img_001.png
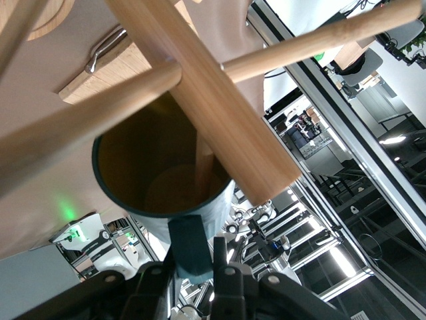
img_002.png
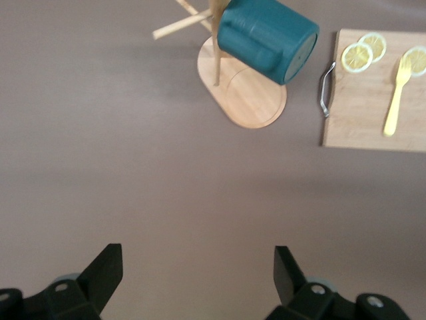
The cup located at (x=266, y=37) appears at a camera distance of 283 mm.
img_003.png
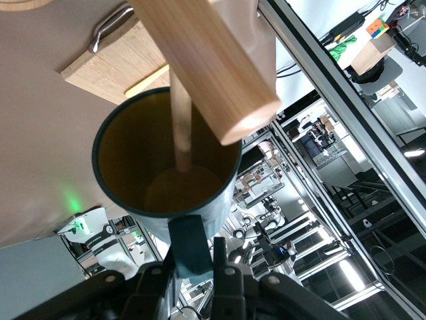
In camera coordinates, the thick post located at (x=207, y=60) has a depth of 79 mm.
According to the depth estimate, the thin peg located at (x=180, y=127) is 134 mm from the camera.
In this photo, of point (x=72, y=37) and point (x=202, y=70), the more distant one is point (x=72, y=37).
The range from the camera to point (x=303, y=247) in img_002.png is 619 mm.
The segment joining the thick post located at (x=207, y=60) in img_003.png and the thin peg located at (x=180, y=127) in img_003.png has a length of 59 mm.
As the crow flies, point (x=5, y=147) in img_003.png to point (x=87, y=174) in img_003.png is 328 mm.
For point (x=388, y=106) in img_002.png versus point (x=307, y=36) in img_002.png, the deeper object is point (x=388, y=106) in img_002.png.
